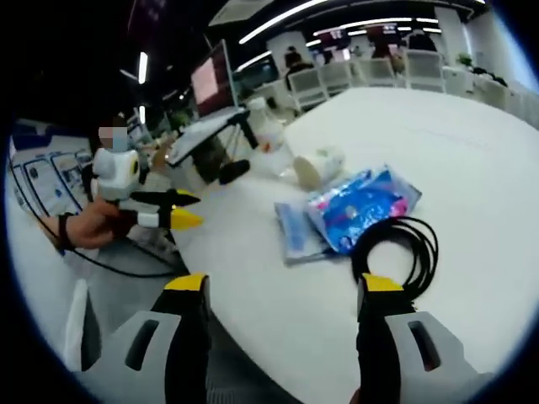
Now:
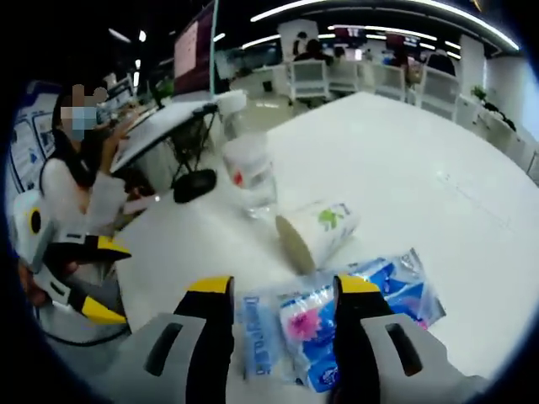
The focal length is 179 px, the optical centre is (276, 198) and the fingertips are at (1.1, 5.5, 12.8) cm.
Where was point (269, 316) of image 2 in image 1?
[299, 214]
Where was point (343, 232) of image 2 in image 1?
[333, 159]
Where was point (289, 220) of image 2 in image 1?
[302, 156]
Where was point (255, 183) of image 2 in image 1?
[279, 147]
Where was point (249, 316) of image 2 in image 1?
[285, 211]
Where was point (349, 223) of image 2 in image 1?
[337, 156]
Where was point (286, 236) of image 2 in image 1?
[302, 170]
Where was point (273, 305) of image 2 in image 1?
[299, 207]
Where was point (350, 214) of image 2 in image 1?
[336, 150]
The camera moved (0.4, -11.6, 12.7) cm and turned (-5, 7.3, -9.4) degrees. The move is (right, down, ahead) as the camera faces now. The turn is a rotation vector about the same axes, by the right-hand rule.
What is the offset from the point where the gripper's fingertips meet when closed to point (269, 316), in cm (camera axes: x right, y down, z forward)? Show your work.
Same point in image 1: (299, 214)
Lens distortion: too large to triangulate
Depth ≈ 15.1 cm
Right of the camera ≈ -0.7 cm
Down from the camera ≈ 12.0 cm
Offset = (right, down, depth) − fingertips = (-0.7, 12.0, 15.1) − (1.1, 5.5, 12.8) = (-1.8, 6.5, 2.3) cm
Between the fingers? no
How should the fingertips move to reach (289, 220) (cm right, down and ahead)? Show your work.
Same point in image 1: (302, 156)
Lens distortion: small
With the camera's turn undone = (302, 156) rotated by (5, -7.3, 9.4) degrees = (287, 143)
Shift in y = 143 − 220 = -77 px
Pixels from centre = 143 − 198 = -55 px
Depth = (focal length × move down − pixels from centre × move ahead) / shift = (179 × (-11.6) − (-55) × 12.7) / (-77) = (-2076.4 − (-698.5)) / (-77) = -1377.9 / (-77) = 17.9 cm
Right of the camera = (x − centre x) × depth / focal length = (289 − 276) × 17.9 / 179 = 1.3 cm
Down from the camera = (y − centre y) × depth / focal length = (220 − 198) × 17.9 / 179 = 2.2 cm
Offset = (right, down, depth) − fingertips = (1.3, 2.2, 17.9) − (1.1, 5.5, 12.8) = (0.2, -3.3, 5.1) cm
Between the fingers? no
